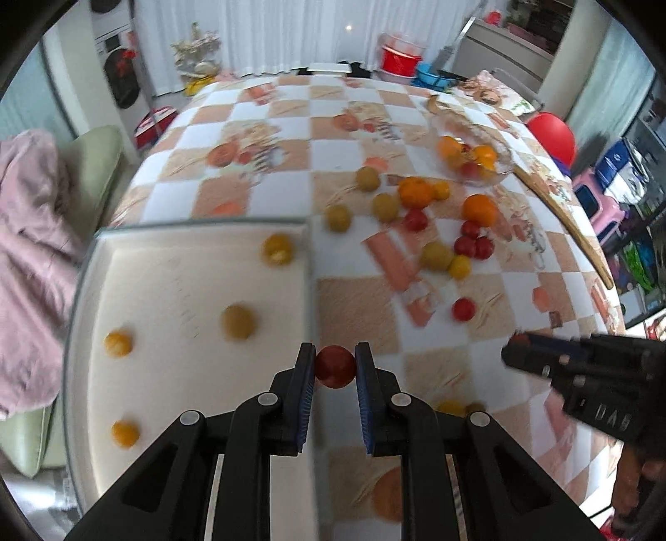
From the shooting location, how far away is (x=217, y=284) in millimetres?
191

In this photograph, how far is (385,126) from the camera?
32.2 cm

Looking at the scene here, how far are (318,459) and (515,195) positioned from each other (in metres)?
0.398

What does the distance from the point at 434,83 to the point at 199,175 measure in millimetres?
2046

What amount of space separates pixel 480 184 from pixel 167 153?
0.417 meters

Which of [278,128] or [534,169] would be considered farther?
[534,169]

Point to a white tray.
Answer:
[83, 291]

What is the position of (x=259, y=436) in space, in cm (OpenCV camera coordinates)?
(-2.1, 4.1, 5.8)

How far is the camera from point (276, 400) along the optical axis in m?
0.074

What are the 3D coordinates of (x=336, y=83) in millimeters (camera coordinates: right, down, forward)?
(1, -385, 382)

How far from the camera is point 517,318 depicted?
208 millimetres

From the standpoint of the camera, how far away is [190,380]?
15.8 cm

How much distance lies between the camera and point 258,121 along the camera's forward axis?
307mm

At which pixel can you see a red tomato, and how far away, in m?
[334, 366], 0.110 m

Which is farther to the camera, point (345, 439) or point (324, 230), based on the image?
point (324, 230)

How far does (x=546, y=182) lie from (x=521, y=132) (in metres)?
0.180

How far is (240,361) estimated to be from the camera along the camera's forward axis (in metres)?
0.170

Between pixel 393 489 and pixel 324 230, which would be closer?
pixel 393 489

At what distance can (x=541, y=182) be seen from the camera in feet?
1.062
